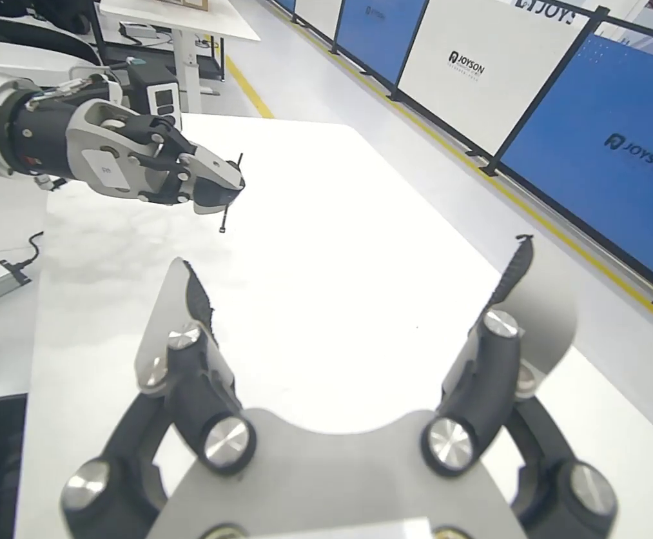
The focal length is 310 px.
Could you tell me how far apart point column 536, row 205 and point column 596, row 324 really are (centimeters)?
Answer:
105.4 cm
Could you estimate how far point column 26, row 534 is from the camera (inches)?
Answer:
8.1 in
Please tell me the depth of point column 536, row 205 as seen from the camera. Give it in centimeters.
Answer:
204.2 cm
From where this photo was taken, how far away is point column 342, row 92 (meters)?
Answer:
2.619 m
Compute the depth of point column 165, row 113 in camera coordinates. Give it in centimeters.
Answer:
29.8 cm
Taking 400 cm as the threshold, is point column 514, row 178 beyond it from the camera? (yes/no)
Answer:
no
